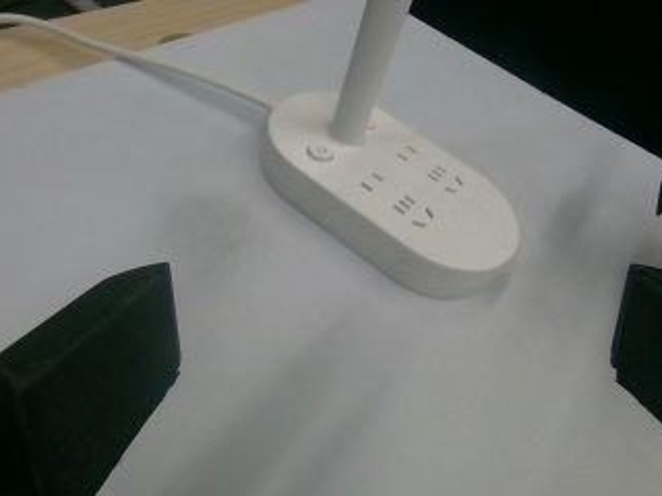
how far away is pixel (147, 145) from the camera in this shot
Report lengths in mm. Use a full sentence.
From where the picture was taken, pixel (147, 145) is about 290 millimeters away.

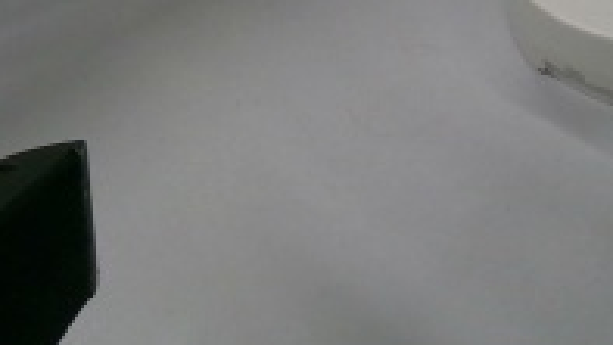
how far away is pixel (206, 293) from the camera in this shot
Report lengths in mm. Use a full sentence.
From where the picture was taken, pixel (206, 293) is about 202 millimeters away.

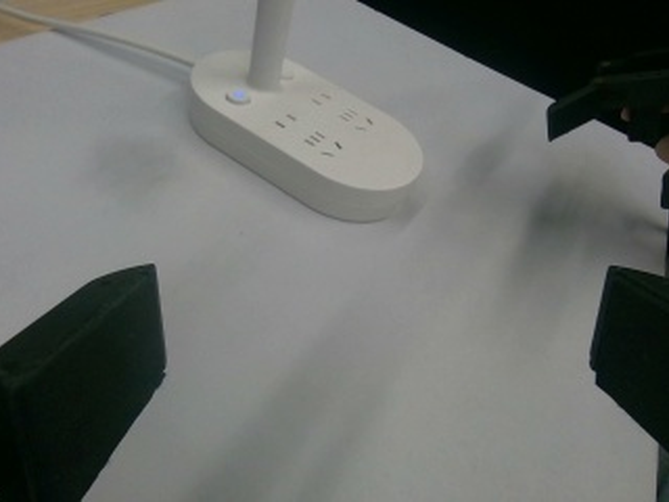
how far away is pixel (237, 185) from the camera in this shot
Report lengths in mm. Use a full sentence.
From where the picture was taken, pixel (237, 185) is about 295 millimeters away.

